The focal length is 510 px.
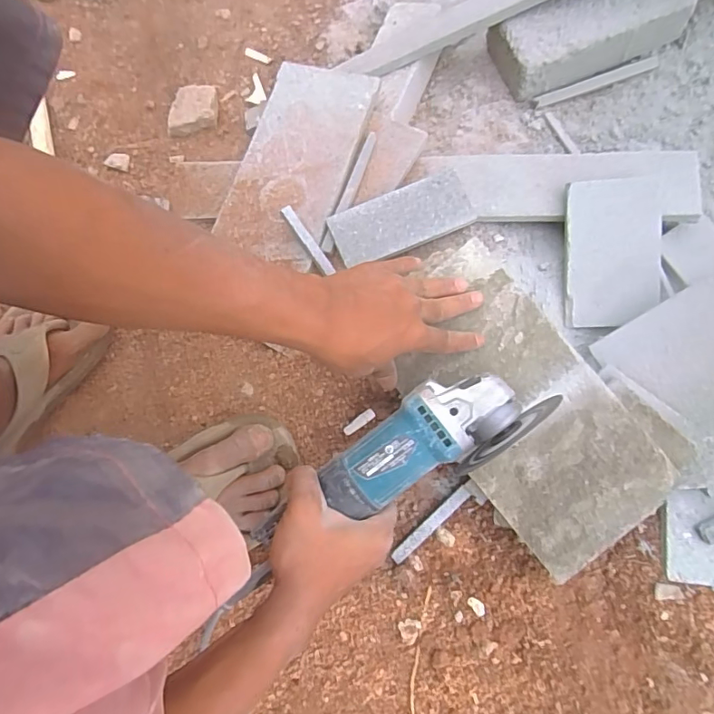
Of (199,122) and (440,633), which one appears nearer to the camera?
(440,633)

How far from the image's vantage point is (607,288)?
53.9 centimetres

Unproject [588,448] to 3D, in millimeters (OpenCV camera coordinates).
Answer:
(216, 86, 472)

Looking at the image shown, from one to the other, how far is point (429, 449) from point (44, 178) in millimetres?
308

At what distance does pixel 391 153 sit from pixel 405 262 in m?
0.188

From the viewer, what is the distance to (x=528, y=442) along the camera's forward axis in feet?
1.563

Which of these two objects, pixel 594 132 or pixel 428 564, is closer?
pixel 428 564

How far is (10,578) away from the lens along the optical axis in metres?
0.100

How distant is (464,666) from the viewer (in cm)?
48.9

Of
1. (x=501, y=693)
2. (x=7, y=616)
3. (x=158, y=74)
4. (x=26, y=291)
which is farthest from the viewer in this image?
(x=158, y=74)

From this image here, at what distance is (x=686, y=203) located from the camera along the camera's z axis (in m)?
0.530

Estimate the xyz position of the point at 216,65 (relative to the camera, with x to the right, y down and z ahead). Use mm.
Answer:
(-193, -400, 695)

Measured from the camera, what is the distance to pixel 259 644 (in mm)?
347

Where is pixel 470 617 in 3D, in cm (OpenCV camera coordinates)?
(11.1, 25.5, 49.6)

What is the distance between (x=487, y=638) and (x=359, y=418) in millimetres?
247

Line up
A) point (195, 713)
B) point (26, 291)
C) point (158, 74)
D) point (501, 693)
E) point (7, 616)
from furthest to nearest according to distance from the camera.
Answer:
point (158, 74), point (501, 693), point (195, 713), point (26, 291), point (7, 616)

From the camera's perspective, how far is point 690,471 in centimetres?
49.4

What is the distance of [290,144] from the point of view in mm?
586

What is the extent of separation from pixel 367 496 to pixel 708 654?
1.278ft

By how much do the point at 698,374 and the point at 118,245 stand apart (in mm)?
529

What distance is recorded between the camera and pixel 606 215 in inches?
20.66

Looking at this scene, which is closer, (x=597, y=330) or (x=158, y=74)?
(x=597, y=330)

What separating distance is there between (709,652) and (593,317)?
1.142 ft
